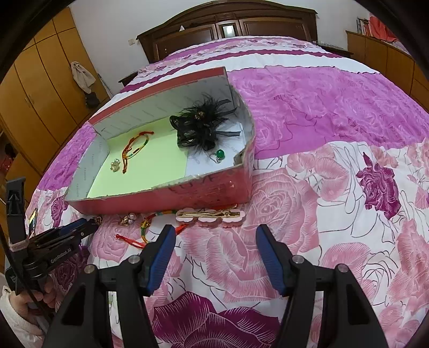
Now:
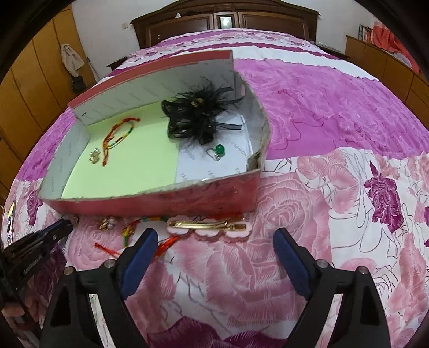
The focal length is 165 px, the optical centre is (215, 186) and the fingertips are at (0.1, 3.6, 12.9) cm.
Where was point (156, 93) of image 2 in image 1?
[165, 109]
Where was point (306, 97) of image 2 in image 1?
[300, 100]
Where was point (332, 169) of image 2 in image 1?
[319, 162]
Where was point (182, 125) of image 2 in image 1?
[189, 135]
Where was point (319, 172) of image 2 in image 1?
[306, 165]
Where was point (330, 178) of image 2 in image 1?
[316, 170]
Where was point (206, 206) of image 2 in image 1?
[207, 199]
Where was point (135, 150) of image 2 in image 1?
[151, 158]
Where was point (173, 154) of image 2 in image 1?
[183, 160]
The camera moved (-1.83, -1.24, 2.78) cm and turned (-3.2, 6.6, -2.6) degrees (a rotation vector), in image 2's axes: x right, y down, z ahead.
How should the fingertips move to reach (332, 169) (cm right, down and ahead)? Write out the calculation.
Match in image 1: (319, 162)
Lens distortion: too large to triangulate
Depth ≈ 12.5 cm
Right of the camera ≈ 10.9 cm
Down from the camera ≈ -1.6 cm
From the fingertips = (right, down, depth) − fingertips = (10.9, -1.6, 12.5) − (0.1, 3.6, 12.9) = (10.8, -5.2, -0.4) cm
Would the fingertips close on that exact spot? no
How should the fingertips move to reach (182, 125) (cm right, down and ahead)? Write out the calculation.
Match in image 1: (189, 135)
Lens distortion: small
Without the rotation = (189, 135) rotated by (3.2, -6.6, 2.6) degrees = (171, 122)
Disparity in x = 171 − 182 = -11 px
Pixels from centre = 171 − 215 = -44 px
Depth = (focal length × move right − pixels from centre × move ahead) / disparity = (165 × (-1.83) − (-44) × 2.78) / (-11) = (-301.95 − (-122.32)) / (-11) = -179.63 / (-11) = 16.3 cm
Right of the camera ≈ -3.4 cm
Down from the camera ≈ -6.4 cm
From the fingertips = (right, down, depth) − fingertips = (-3.4, -6.4, 16.3) − (0.1, 3.6, 12.9) = (-3.5, -10.0, 3.4) cm
Would the fingertips close on that exact spot? no
